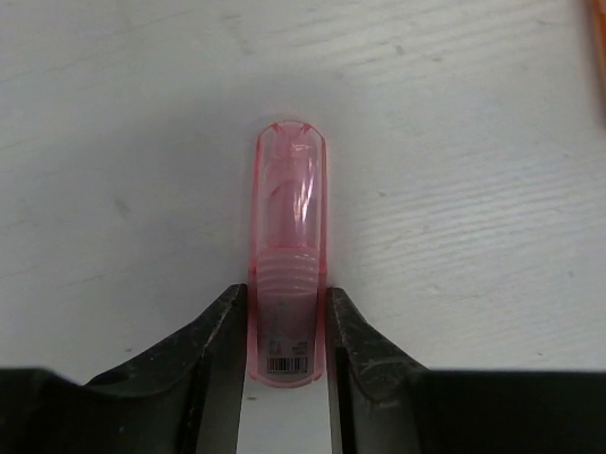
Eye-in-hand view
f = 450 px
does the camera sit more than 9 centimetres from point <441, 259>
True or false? True.
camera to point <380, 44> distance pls 13.1 centimetres.
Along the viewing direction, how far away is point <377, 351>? 8.8 centimetres.
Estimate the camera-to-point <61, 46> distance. 13.2 centimetres.
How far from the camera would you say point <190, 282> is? 15.0 centimetres.
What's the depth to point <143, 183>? 14.2 centimetres.
